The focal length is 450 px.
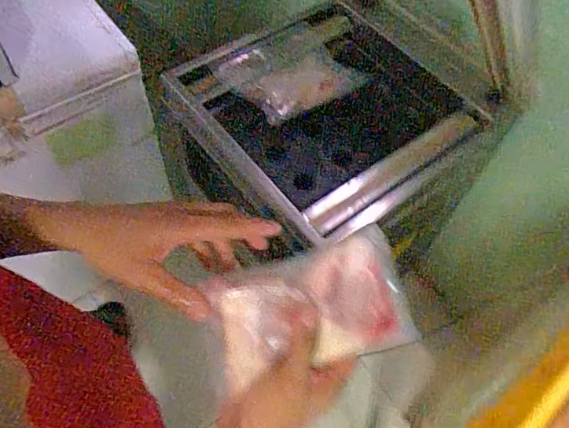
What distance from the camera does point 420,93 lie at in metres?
0.913

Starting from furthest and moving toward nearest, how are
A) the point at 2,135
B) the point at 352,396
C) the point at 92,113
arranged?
the point at 352,396
the point at 92,113
the point at 2,135

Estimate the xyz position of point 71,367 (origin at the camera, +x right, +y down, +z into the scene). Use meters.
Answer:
(-0.196, 0.141, 0.417)

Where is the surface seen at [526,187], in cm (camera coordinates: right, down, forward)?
(51.1, -5.6, 95.8)

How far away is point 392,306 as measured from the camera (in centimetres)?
42.6

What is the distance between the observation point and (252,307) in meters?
0.377

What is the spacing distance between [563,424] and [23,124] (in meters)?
0.979

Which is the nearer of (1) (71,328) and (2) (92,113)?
(1) (71,328)

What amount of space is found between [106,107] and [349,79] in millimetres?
511

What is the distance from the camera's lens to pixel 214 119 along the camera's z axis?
85.3 cm

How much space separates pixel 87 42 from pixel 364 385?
1.156 metres

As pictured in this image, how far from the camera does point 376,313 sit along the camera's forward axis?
0.405 meters

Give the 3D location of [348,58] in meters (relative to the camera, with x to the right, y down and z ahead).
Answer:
(0.130, -0.314, 0.917)

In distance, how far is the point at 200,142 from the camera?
0.907 meters

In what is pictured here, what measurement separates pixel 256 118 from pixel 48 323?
1.774 feet

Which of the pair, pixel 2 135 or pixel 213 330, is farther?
pixel 2 135

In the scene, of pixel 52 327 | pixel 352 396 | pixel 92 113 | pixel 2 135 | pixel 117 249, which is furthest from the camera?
pixel 352 396

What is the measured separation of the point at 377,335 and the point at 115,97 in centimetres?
78.9

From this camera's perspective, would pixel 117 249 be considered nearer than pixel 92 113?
Yes

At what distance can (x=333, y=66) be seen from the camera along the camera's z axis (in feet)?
2.988

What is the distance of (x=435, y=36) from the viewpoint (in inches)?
34.59

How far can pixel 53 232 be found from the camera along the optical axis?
38.0 centimetres

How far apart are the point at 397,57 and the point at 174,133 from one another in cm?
47.9
